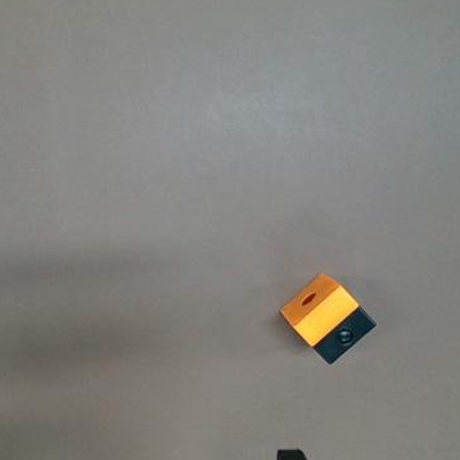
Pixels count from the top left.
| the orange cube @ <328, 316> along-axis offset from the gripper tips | 15.6 in. |
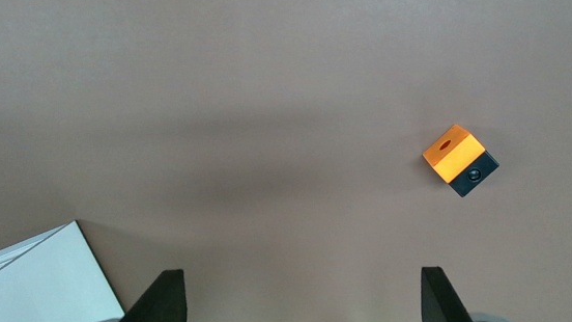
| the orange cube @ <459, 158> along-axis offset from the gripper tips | 15.7 in. |
